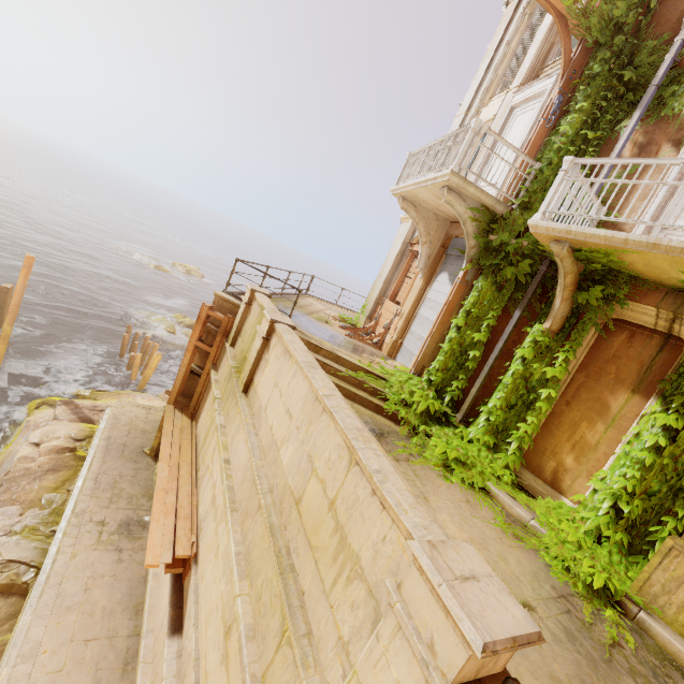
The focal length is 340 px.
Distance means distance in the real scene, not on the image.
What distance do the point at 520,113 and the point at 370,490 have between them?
10863mm

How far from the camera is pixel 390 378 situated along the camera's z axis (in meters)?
8.39

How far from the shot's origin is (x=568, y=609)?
4.12 metres

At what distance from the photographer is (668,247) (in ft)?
14.5

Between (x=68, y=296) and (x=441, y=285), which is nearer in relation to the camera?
(x=441, y=285)

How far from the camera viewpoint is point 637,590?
4.71 m

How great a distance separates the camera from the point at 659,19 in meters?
6.80

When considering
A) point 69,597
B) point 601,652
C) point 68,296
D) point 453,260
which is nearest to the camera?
point 601,652

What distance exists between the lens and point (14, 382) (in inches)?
619

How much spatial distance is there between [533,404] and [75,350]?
77.9 feet

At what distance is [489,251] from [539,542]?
579 cm

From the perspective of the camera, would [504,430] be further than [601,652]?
Yes

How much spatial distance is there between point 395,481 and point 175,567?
5.06 m

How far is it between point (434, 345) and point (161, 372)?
64.2 ft

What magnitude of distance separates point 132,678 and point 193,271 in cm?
5114

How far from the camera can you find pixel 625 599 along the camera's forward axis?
455 cm

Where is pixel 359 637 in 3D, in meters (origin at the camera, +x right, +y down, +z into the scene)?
(0.13, 2.13, 2.48)

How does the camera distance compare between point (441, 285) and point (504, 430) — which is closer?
point (504, 430)

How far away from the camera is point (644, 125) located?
21.5 feet

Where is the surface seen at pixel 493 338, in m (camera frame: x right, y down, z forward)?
(3.52, -0.08, 7.96)

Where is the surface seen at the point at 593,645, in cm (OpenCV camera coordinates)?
(273, 329, 372)

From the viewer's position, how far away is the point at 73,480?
9707 millimetres

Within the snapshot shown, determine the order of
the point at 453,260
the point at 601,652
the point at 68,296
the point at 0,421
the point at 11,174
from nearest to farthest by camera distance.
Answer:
the point at 601,652 < the point at 453,260 < the point at 0,421 < the point at 68,296 < the point at 11,174
